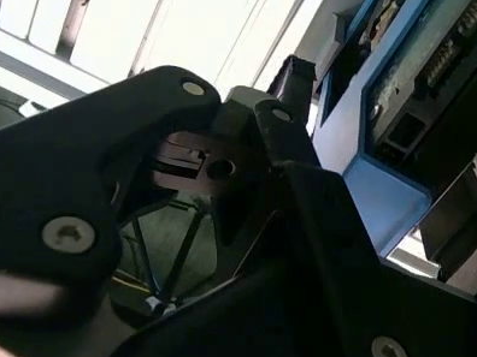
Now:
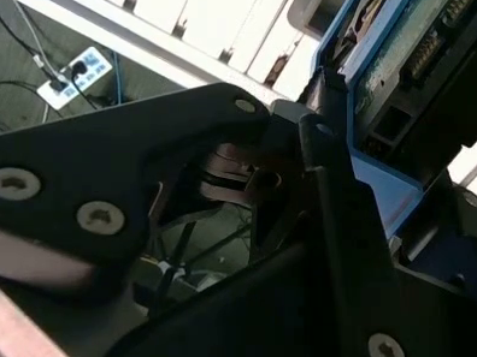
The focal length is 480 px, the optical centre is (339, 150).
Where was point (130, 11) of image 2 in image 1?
[66, 59]
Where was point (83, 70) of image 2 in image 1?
hidden
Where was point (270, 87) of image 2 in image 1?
hidden
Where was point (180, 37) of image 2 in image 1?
hidden
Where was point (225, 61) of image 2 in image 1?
hidden
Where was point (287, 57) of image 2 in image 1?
hidden
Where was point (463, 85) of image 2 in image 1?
moved
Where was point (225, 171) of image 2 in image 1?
moved
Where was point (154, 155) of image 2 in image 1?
on the gripper
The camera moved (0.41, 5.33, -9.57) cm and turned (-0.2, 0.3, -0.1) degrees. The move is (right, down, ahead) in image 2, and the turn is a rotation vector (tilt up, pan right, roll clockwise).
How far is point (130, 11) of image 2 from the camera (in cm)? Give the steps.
In image 1: (66, 59)
Lens distortion: small
Without the rotation = (66, 59) rotated by (0.2, -0.3, 0.1) degrees = (63, 57)
Disparity in x = 63 − 130 = -67 px
Pixels from centre = 63 − 339 = -276 px
Depth = (focal length × move right − pixels from centre × move ahead) / disparity = (480 × 0.41 − (-276) × (-9.57)) / (-67) = (196.8 − 2641.32) / (-67) = -2444.52 / (-67) = 36.5 cm
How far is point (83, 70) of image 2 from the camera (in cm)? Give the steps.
In image 1: hidden, so can't triangulate
Estimated depth ≈ 126.3 cm
